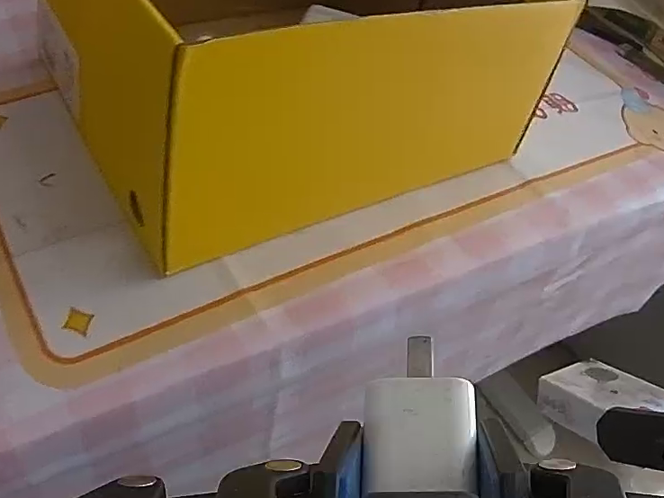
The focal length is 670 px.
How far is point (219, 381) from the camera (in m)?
0.27
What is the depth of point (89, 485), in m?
0.25
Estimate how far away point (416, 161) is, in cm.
34.7
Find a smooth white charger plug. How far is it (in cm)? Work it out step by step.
Pixel: (419, 450)
Opposite edges: (364, 432), (476, 432)
Size in pixels = 476 - 364 = 112 px
Physical size ≈ 2.3 cm
Depth = focal length × physical size / size in pixels = 670 × 2.3 / 112 = 13.8 cm
